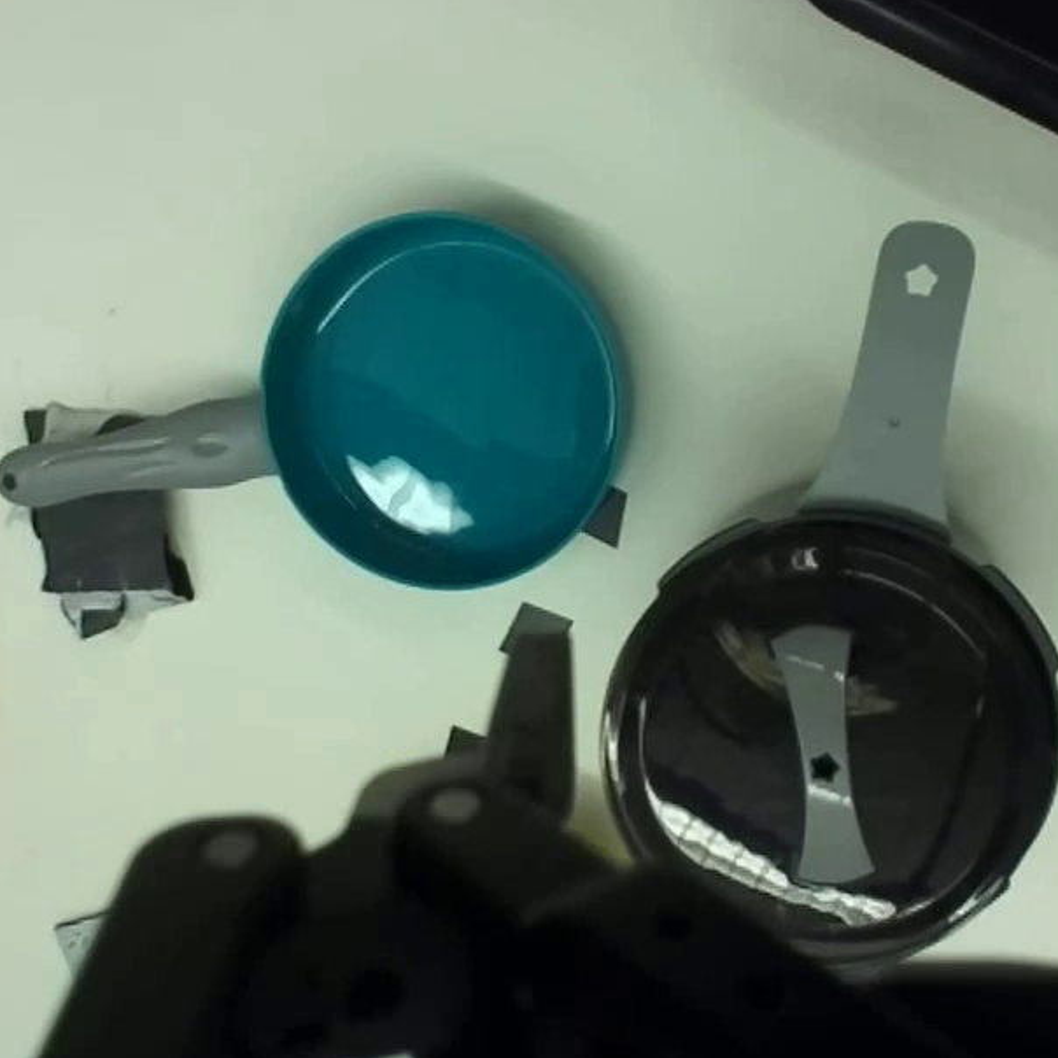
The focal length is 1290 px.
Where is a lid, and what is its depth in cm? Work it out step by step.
Location: (825, 736)
Edges: (649, 610), (1031, 839)
Apparent size = sqrt((1031 - 649)**2 + (839 - 610)**2) = 445 px
Actual size ~ 10.9 cm
Distance = focal length * actual size / apparent size = 1290 * 10.9 / 445 = 31.6 cm
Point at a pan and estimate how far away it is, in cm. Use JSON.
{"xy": [445, 400], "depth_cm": 40.8}
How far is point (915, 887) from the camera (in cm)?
31.8
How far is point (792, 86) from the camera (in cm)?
37.7
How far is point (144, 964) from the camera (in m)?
0.095
